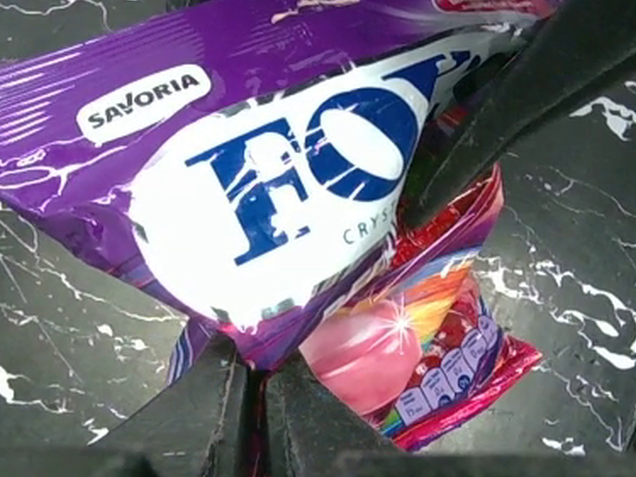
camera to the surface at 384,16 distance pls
0.13 meters.

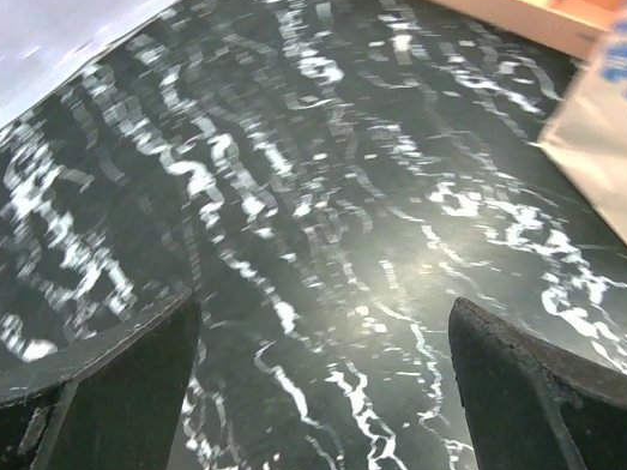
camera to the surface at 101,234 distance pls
0.47 meters.

